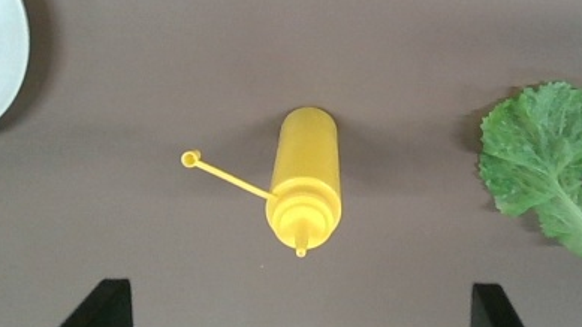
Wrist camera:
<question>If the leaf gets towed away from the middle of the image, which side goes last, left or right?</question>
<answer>Left.</answer>
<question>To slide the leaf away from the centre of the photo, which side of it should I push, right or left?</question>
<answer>Left.</answer>
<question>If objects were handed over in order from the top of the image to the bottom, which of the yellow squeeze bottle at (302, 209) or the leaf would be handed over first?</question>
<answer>The leaf.</answer>
